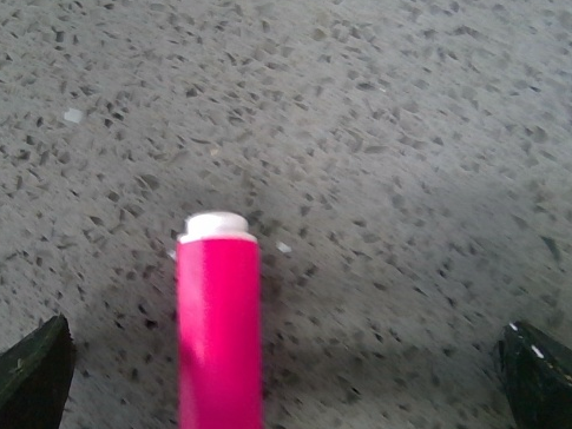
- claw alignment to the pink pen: 0.011 meters left, 0.023 meters up.
